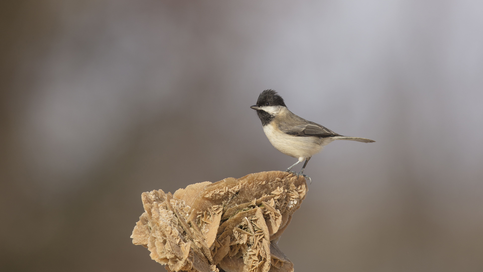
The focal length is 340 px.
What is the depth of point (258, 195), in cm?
26.4
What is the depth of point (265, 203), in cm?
25.9
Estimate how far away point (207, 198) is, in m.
0.25
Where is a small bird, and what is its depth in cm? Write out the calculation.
Pixel: (293, 130)
Endpoints: (253, 105), (373, 142)
Size in the image = √((373 - 253)² + (142 - 105)²) = 126 px
True size ≈ 12.7 cm
Distance = focal length × true size / size in the image = 340 × 12.7 / 126 = 34.3 cm
